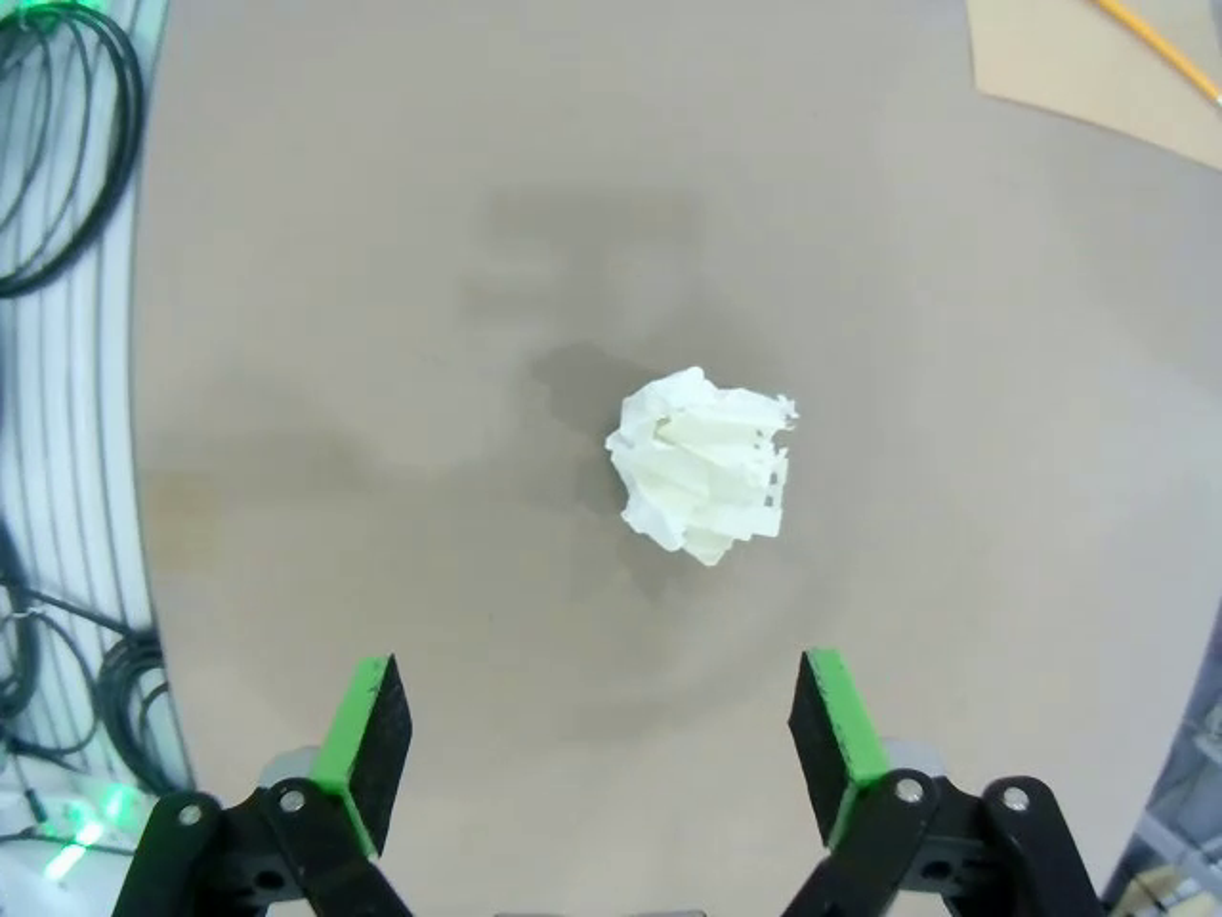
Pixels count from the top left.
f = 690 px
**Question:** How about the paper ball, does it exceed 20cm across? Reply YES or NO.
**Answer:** NO

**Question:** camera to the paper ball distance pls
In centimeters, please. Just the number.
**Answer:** 23.8

